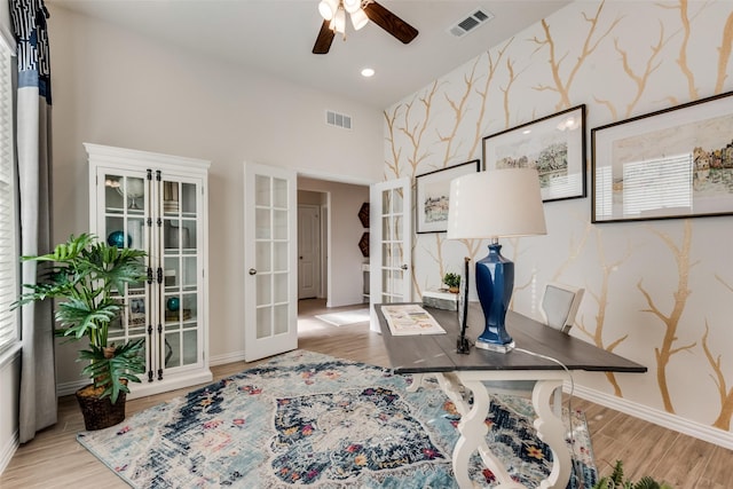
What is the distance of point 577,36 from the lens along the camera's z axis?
2471 millimetres

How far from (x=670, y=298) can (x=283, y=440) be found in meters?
2.55

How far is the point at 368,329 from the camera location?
446cm

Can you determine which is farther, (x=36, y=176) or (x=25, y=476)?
(x=36, y=176)

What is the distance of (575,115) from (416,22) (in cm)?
147

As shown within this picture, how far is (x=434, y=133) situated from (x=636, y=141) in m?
1.96

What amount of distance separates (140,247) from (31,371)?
0.97 m

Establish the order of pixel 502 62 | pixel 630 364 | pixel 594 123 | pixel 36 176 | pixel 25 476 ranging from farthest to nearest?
pixel 502 62, pixel 594 123, pixel 36 176, pixel 25 476, pixel 630 364

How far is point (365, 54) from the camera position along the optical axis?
3.12 meters

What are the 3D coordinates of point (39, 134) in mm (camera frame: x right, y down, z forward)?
(-2046, -688, 2025)

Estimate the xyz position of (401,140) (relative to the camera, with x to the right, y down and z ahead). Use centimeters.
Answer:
(45, -135, 421)

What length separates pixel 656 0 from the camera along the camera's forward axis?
2100 mm

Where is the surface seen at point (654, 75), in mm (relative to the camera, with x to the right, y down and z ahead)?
(1879, -1105, 2111)

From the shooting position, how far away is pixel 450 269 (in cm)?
357

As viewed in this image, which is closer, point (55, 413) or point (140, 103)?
point (55, 413)

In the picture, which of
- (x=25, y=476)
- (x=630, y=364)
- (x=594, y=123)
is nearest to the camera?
(x=630, y=364)

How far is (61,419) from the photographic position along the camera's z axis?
2160 mm

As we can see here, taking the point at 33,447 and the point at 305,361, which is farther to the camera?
the point at 305,361

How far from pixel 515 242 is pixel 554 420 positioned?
5.95 feet

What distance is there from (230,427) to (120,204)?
1.83 metres

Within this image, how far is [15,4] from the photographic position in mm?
1958

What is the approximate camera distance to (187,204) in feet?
9.03

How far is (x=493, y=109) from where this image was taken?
3.09 metres
